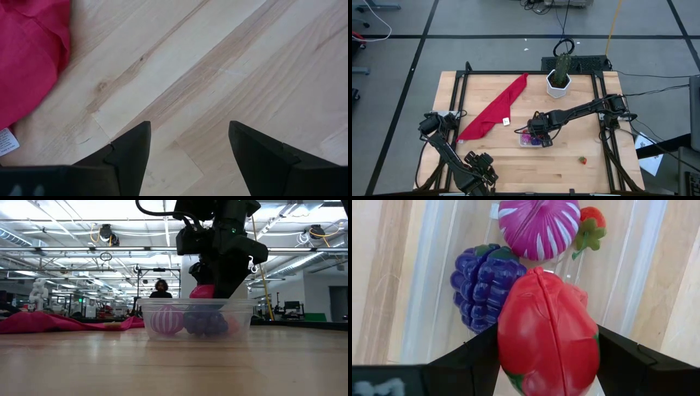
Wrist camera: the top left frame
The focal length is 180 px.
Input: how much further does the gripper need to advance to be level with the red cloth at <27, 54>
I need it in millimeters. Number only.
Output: 111
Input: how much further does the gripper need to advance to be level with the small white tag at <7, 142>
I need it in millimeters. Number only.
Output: 85
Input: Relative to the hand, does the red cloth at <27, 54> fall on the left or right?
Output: left
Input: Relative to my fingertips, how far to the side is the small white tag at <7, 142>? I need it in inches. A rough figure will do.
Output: 9 to the left
